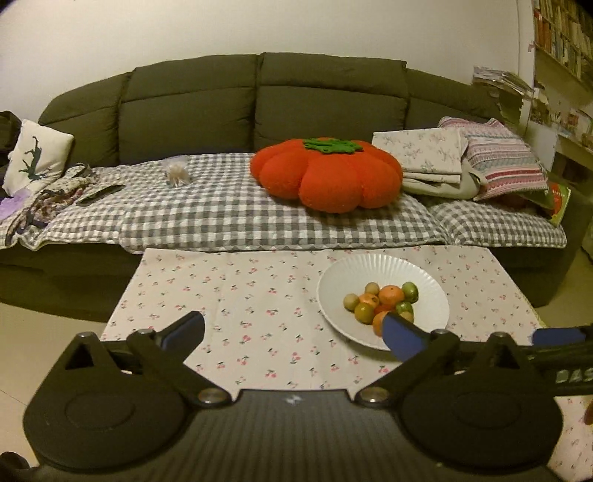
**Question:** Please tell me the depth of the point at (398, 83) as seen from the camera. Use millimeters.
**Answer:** The camera is 890 mm from the point at (398, 83).

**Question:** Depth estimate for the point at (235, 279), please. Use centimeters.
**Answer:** Around 49.0 cm.

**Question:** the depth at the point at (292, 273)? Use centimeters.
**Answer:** It's about 49.9 cm away.

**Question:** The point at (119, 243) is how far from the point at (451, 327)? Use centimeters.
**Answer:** I'd say 67.6 cm.

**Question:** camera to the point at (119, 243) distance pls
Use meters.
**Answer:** The point at (119, 243) sits about 0.526 m away.

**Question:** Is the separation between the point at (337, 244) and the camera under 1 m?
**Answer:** yes

